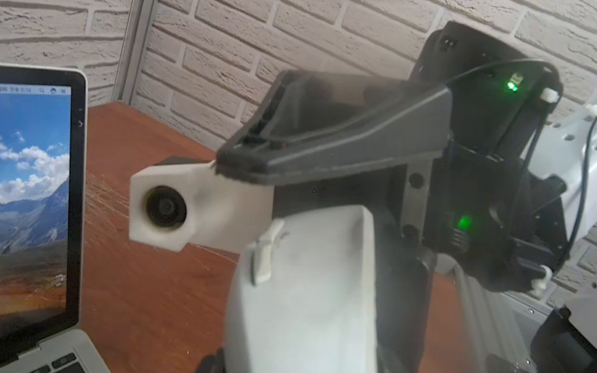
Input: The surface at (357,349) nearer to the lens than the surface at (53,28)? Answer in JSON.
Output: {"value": true}
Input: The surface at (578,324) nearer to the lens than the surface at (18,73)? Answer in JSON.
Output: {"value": false}
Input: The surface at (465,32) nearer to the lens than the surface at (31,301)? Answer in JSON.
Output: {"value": true}
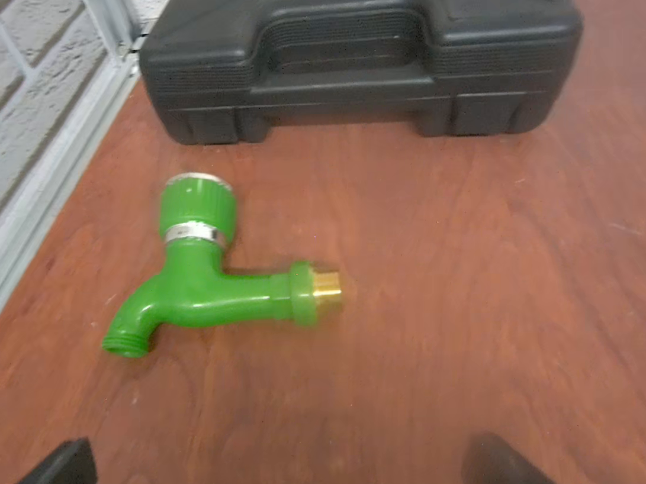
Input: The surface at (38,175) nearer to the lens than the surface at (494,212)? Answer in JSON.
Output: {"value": false}
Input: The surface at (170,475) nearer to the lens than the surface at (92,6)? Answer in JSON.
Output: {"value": true}
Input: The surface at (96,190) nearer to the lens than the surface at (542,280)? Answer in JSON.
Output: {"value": false}
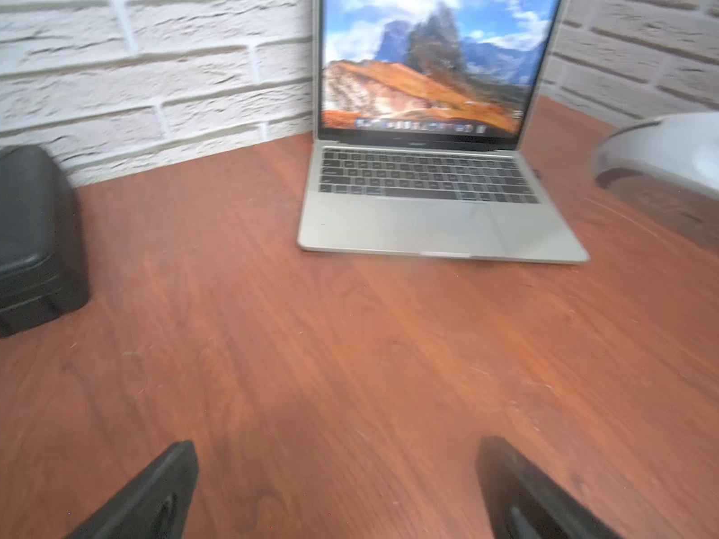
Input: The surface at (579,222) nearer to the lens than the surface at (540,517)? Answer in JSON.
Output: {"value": false}
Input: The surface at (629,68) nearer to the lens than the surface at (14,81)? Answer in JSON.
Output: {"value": false}
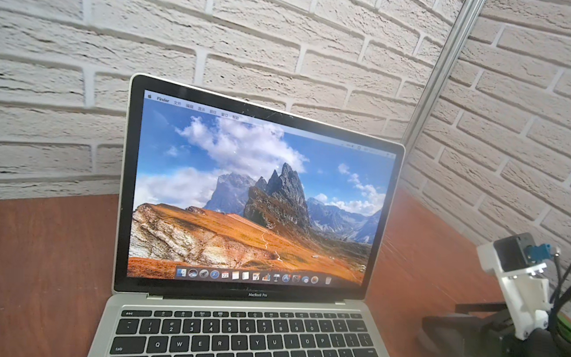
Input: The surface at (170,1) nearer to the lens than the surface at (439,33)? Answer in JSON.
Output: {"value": true}
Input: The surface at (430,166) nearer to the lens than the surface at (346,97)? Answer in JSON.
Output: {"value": false}
